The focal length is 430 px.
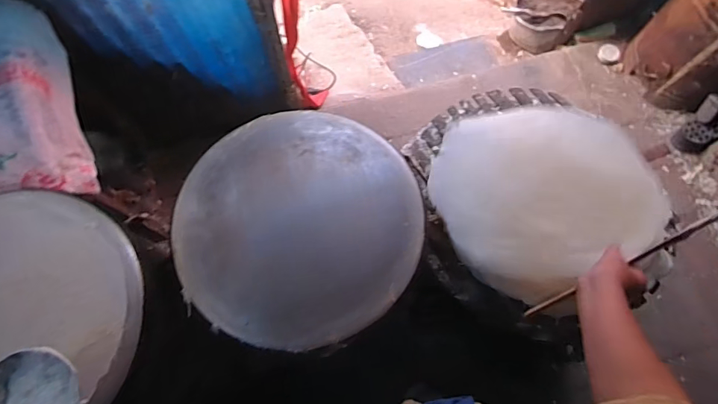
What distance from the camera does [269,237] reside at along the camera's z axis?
2.055 ft

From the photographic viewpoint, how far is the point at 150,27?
1.074 m

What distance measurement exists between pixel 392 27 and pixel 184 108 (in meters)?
1.224

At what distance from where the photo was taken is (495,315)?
125.2 centimetres

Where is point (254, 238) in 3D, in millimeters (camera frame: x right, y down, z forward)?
(-152, 54, 624)

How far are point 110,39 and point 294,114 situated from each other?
70.5 cm

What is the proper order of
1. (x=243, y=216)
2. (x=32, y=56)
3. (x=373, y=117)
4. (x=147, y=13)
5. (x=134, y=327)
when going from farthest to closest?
(x=373, y=117), (x=147, y=13), (x=32, y=56), (x=243, y=216), (x=134, y=327)

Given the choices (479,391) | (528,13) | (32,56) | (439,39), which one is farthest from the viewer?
(439,39)

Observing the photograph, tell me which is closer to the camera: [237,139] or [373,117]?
[237,139]

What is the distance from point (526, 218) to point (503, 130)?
0.549 ft

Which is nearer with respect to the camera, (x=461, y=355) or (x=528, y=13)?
(x=461, y=355)

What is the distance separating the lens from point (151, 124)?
1380 millimetres

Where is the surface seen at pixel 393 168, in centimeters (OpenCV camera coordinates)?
(5.6, -5.3, 68.5)

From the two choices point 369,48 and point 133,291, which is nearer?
point 133,291

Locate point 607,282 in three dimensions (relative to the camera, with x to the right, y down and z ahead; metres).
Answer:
(0.328, 0.106, 0.565)

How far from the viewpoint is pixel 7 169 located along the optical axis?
0.786m

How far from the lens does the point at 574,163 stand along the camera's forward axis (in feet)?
2.267

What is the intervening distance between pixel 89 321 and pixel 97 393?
91mm

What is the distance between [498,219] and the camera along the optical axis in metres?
0.695

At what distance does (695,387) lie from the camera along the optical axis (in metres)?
1.337

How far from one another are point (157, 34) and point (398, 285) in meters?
0.933

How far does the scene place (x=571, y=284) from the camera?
647 mm

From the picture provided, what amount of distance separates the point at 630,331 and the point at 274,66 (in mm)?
1203
